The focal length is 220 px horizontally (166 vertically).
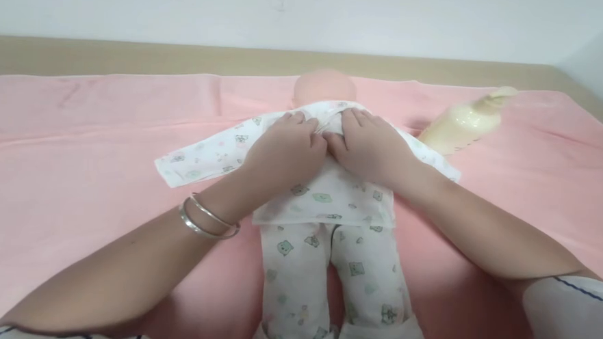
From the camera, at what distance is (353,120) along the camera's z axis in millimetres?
272

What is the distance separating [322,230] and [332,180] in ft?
0.276

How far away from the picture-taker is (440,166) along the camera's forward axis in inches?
12.45

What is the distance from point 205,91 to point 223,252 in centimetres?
37.6

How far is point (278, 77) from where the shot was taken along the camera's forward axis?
1.465 ft

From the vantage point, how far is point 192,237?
21.7 centimetres

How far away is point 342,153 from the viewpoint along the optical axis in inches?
9.70

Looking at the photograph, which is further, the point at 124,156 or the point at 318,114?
the point at 124,156

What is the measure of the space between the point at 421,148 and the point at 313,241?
23.1 centimetres

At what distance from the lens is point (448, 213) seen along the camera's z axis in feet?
0.732

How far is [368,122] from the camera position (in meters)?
0.270

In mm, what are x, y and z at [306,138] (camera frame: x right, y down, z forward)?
(6, -44, 225)

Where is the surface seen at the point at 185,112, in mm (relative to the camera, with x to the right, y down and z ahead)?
(-204, -137, 412)

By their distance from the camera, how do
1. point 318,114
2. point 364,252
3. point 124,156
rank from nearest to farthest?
point 364,252 → point 318,114 → point 124,156

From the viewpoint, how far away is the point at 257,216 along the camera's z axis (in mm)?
281

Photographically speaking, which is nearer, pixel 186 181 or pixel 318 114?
pixel 318 114

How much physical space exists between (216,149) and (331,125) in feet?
0.564

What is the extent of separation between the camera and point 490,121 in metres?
0.254

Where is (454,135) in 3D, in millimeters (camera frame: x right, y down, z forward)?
(222, -66, 285)

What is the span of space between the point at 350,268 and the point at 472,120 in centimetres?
29.0

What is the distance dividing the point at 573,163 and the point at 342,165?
489 mm

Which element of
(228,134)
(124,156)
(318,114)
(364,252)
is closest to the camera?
(364,252)
